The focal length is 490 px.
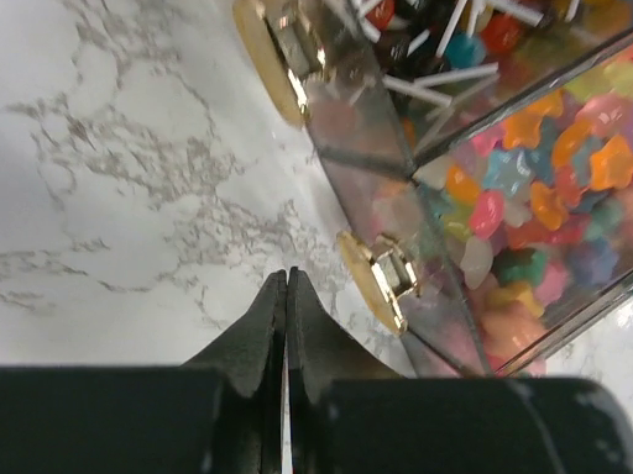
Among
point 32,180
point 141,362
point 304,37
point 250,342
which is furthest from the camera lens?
point 141,362

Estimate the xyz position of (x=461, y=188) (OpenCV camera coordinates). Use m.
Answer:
(0.057, -0.019, 0.195)

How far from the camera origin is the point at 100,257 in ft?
0.545

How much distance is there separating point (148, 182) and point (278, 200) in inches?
1.90

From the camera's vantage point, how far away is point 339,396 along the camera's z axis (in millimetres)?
34

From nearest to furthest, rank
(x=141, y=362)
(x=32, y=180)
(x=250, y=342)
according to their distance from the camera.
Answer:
(x=250, y=342) < (x=32, y=180) < (x=141, y=362)

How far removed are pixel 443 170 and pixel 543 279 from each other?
6.1 cm

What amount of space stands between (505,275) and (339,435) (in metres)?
0.187

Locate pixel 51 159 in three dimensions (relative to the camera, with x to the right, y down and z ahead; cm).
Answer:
(-8.7, -2.5, 15.3)

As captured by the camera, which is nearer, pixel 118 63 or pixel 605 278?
pixel 118 63

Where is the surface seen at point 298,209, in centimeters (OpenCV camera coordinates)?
(-0.7, -1.1, 18.9)

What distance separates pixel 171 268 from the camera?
0.579ft

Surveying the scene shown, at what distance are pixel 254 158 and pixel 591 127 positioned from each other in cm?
14.0

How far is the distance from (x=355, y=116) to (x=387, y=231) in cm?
4.3

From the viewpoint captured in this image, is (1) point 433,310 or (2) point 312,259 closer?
(1) point 433,310

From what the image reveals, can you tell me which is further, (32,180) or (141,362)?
(141,362)

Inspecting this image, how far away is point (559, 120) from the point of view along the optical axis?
199mm

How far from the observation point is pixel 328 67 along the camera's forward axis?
0.139m

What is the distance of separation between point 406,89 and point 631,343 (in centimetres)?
21.7

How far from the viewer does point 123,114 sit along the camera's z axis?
0.157 m

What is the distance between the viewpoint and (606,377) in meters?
0.282

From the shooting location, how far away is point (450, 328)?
6.42 inches

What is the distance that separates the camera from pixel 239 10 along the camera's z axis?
0.133 meters
